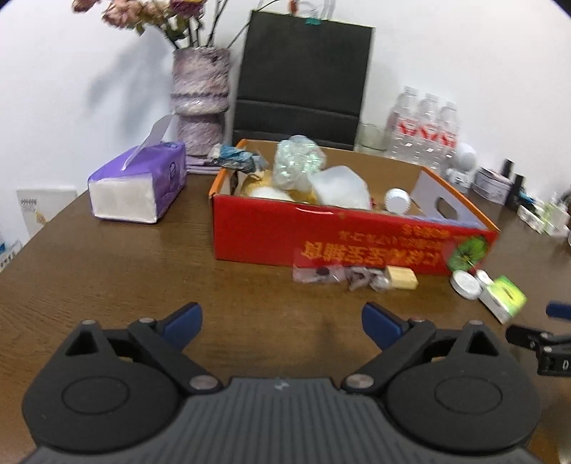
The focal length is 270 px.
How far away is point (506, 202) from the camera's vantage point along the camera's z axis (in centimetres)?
60.3

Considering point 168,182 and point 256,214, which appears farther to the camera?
point 168,182

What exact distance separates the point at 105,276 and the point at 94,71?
685 millimetres

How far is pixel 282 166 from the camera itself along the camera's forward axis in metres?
0.268

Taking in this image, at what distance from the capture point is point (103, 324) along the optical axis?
0.176m

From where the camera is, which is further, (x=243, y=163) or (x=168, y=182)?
(x=168, y=182)

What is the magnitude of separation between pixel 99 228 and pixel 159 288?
0.151 m

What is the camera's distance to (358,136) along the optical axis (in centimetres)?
58.5

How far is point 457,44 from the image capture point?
0.447m

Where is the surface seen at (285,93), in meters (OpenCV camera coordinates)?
(0.005, -0.289, 0.471)

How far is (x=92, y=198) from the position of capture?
276mm

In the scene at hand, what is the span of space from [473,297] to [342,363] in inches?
7.55

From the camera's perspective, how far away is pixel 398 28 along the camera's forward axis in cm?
45.2

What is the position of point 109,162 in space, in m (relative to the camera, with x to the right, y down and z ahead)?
(-0.230, -0.102, 0.289)

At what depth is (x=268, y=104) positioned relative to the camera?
481mm

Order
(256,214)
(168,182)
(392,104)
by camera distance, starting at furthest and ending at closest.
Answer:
(392,104) > (168,182) > (256,214)

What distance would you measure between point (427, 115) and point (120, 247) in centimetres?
68.7

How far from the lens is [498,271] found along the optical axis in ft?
0.995

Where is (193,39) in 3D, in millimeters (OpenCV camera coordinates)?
(-177, -396, 394)

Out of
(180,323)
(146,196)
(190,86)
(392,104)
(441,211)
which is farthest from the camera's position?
(392,104)

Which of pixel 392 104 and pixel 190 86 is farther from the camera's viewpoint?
pixel 392 104

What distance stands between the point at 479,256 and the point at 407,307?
13.2cm

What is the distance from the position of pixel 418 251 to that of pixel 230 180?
0.228 metres
